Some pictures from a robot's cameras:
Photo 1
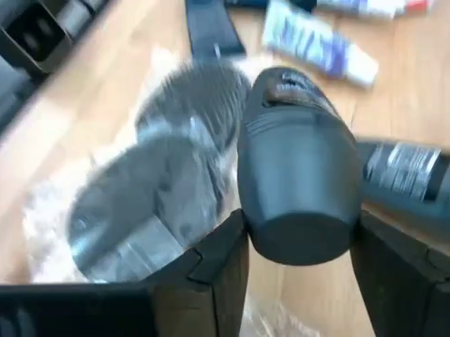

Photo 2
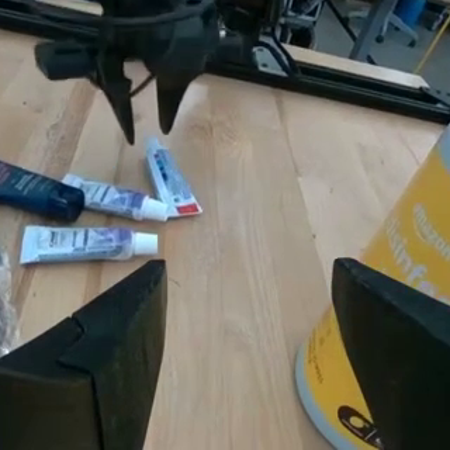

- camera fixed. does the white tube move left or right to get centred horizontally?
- Right
